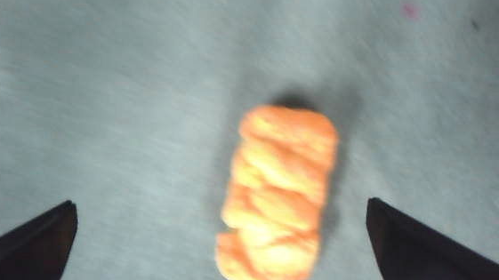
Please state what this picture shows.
The picture shows a lumpy, ridged orange object lying on a greyish surface, with dark gripper fingers visible at the lower left and lower right edges.
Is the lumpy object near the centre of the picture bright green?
No, the lumpy object is orange rather than green.
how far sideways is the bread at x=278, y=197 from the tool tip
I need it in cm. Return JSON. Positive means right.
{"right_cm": 3.1}
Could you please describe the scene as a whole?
A somewhat blurry view shows a plain grey surface with a single elongated, ridged orange object resting on it. Two dark gripper fingers extend into view from the lower left and lower right. A small pinkish spot is visible on the surface towards the upper right.
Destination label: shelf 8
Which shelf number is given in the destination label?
Shelf 8.
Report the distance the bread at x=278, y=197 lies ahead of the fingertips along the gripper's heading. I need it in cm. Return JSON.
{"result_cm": 8.6}
